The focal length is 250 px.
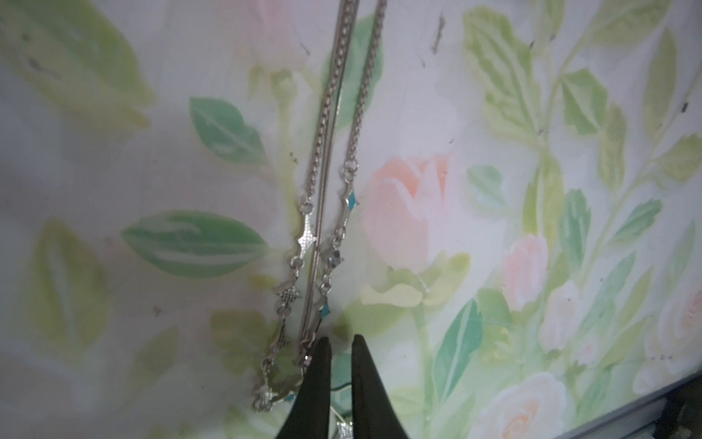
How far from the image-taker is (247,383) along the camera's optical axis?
8.9cm

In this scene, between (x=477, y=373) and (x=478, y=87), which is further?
(x=477, y=373)

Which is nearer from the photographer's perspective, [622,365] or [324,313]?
[324,313]

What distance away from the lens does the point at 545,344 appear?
0.475 feet

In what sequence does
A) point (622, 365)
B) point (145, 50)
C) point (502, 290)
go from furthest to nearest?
point (622, 365) > point (502, 290) > point (145, 50)

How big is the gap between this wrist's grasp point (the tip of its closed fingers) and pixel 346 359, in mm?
8

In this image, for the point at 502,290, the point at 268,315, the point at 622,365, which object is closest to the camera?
the point at 268,315

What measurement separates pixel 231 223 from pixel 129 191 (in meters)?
0.03

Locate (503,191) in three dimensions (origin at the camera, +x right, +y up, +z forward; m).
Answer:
(0.070, 0.009, 0.108)

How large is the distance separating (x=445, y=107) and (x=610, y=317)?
185 millimetres

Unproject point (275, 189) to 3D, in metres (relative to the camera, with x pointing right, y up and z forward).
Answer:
(-0.021, 0.007, 0.078)

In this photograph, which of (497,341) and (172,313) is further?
(497,341)

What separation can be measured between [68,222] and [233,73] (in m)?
0.06

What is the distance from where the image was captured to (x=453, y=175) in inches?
3.87

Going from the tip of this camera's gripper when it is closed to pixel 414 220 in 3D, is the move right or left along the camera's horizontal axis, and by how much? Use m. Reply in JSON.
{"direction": "right", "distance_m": 0.028}

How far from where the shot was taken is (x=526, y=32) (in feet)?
0.31

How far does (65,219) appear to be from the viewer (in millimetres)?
63

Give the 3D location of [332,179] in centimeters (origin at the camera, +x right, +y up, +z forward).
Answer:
(-0.4, 1.0, 8.3)

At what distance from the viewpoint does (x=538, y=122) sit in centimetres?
10.6

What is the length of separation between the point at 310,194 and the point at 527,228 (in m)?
0.11

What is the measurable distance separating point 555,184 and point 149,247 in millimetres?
166

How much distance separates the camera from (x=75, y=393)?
7.3cm

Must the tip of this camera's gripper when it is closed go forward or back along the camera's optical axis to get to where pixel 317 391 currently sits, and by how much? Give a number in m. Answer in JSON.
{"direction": "back", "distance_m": 0.028}

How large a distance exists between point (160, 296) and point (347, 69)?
3.42 inches

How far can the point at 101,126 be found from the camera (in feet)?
0.20

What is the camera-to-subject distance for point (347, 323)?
0.10 m

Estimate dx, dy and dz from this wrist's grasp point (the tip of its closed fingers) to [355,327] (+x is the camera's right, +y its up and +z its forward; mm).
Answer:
(5, 7, 4)
